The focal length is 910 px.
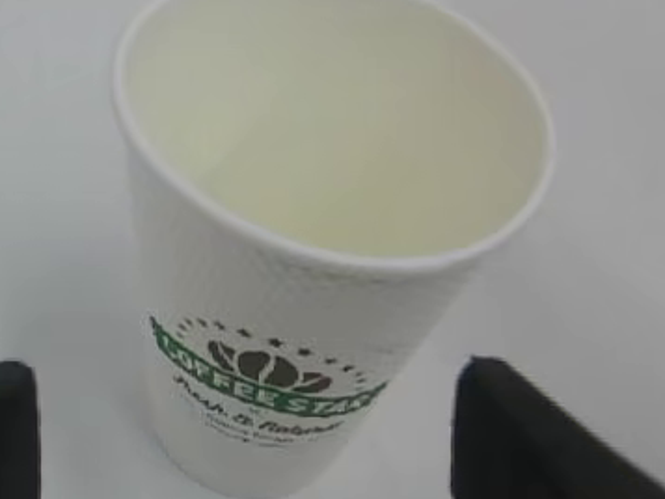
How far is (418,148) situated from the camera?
210 mm

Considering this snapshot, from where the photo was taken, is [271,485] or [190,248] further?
[271,485]

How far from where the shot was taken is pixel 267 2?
0.638ft

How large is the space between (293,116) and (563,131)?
0.175m

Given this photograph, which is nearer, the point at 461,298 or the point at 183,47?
the point at 183,47

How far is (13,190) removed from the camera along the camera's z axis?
28.6 centimetres

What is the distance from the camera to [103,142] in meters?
0.308

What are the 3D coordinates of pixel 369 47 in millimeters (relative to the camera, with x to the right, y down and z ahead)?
(8, -45, 204)

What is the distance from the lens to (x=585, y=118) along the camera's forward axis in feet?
1.216

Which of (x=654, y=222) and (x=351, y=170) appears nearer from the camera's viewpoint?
(x=351, y=170)

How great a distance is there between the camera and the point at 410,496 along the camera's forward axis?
0.822 feet

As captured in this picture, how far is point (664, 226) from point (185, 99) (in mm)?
209

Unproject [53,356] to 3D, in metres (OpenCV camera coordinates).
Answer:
(-0.078, 0.030, 0.252)

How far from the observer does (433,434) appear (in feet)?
0.866

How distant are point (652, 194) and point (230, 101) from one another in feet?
0.656

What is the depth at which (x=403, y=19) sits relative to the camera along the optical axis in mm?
199

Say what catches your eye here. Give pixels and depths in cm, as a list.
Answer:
- cup [330,218]: 23.8 cm

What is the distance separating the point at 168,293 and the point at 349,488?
3.63 inches
